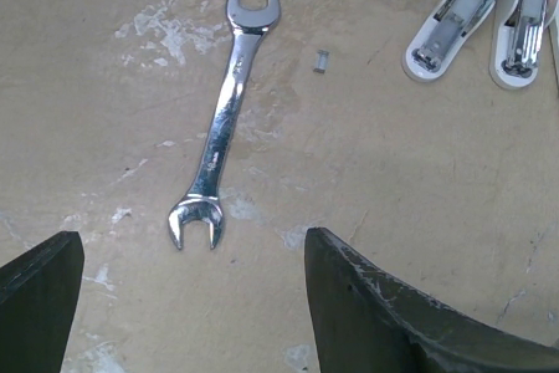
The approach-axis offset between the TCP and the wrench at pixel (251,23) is 8.1 in.
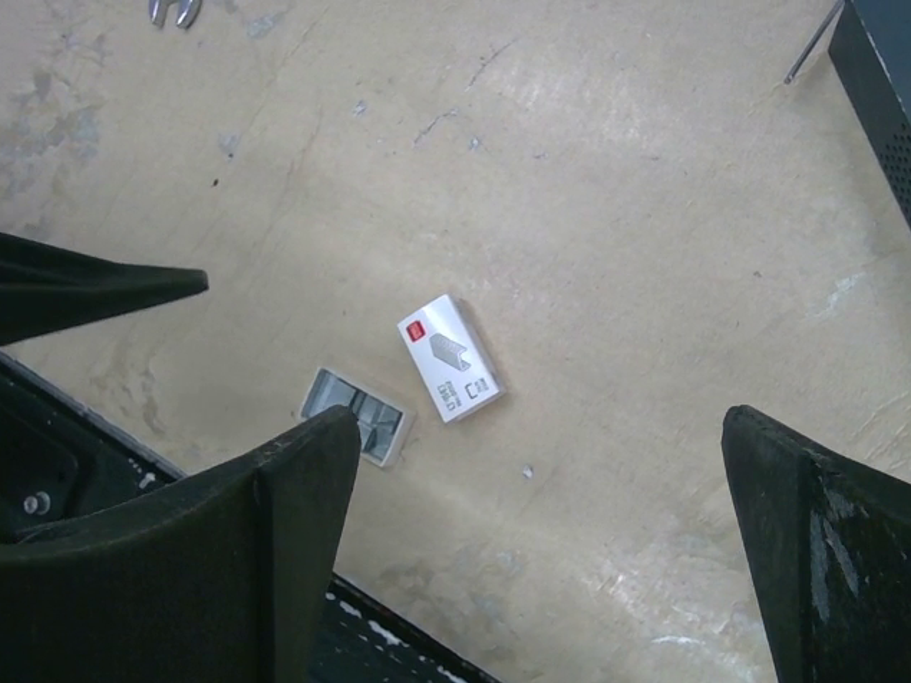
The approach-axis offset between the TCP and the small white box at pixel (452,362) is 3.9 in.
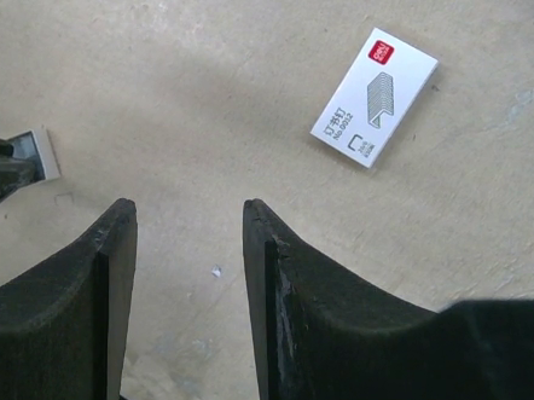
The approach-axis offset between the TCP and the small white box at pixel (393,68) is 3.5 in.
